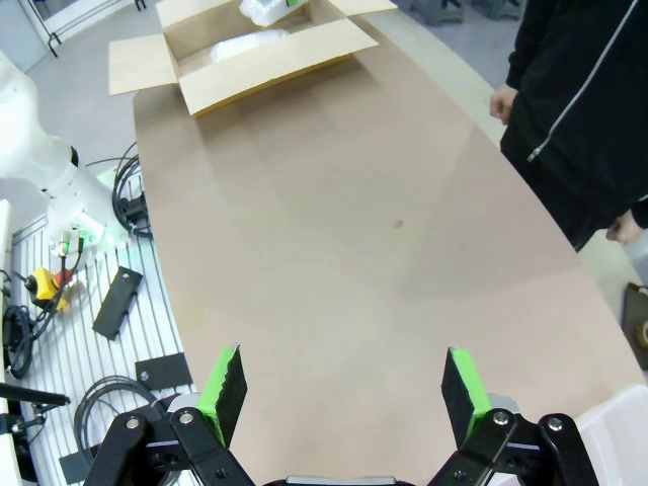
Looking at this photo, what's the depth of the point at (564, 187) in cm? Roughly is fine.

Its depth is about 58 cm.

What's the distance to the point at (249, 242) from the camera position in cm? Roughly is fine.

I'd say 54 cm.

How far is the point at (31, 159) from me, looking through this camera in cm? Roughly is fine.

The depth is 47 cm.

